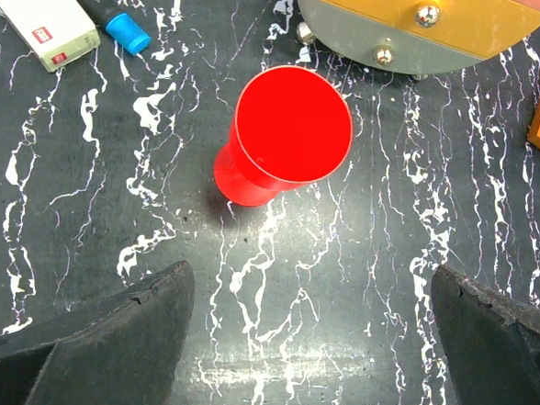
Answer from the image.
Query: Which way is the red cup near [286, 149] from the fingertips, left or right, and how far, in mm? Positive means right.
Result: -27
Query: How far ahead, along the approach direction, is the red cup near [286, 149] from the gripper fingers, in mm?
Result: 199
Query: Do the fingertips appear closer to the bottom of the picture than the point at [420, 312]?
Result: no
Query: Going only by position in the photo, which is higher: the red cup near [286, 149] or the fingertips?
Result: the red cup near [286, 149]
